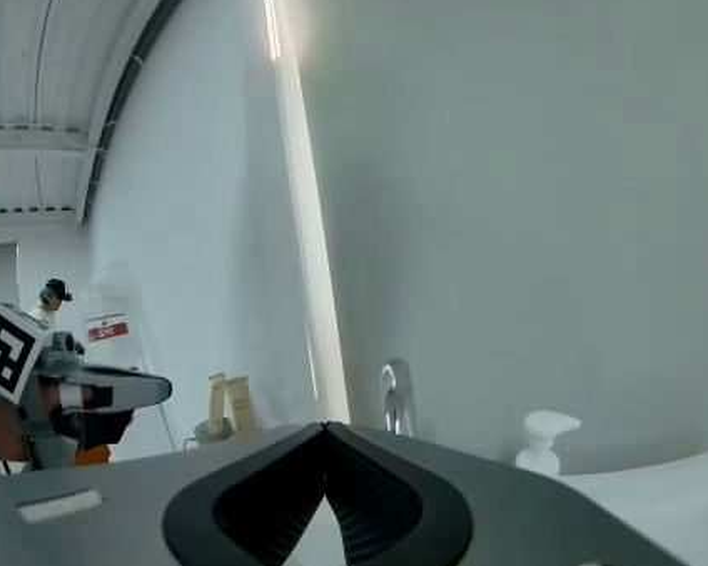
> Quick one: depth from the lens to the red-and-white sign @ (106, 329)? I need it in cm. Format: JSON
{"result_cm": 81.1}
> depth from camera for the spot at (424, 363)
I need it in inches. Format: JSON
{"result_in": 18.0}
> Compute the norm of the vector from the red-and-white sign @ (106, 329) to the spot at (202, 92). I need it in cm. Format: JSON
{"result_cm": 103.9}
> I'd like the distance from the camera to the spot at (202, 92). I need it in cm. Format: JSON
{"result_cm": 56.2}
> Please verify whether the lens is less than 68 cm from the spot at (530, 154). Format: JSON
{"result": true}
